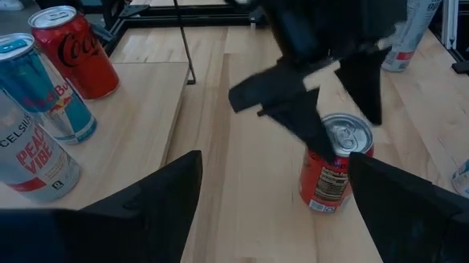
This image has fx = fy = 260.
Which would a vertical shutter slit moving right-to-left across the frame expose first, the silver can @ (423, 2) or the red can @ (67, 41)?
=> The silver can.
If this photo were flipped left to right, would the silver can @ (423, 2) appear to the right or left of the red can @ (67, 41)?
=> Left.
